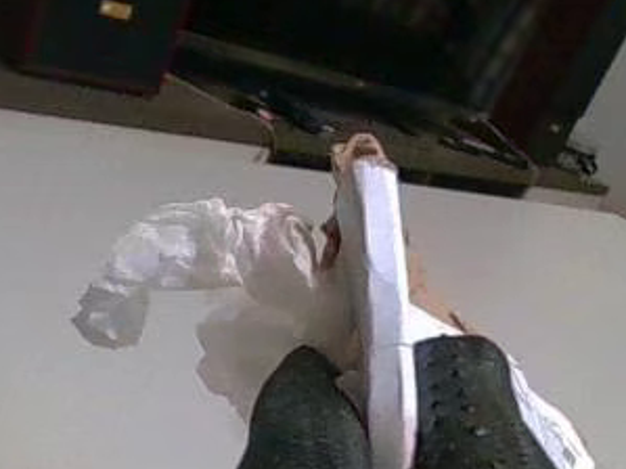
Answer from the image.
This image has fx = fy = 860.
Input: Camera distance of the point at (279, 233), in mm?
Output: About 113 millimeters.
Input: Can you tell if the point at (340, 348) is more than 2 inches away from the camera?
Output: Yes.
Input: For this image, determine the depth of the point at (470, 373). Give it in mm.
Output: About 76 millimeters.
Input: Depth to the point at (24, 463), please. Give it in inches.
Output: About 11.0 inches.
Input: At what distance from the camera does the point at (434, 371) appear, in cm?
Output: About 7.7 centimeters.
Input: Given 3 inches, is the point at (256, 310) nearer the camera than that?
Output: No.
